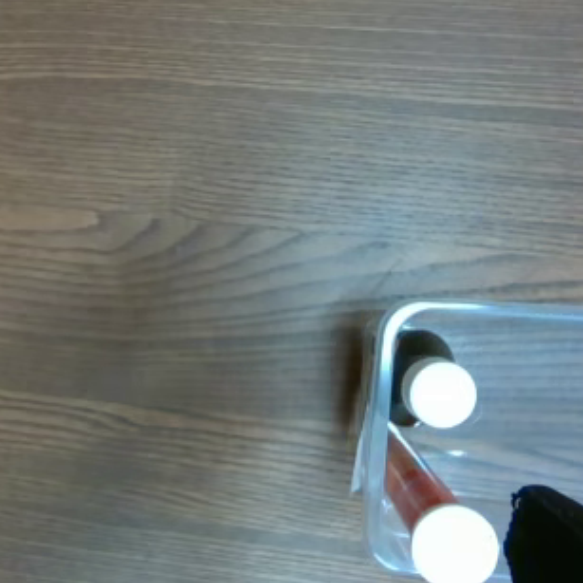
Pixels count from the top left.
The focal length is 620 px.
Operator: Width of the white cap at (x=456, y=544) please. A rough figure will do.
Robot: 4 cm
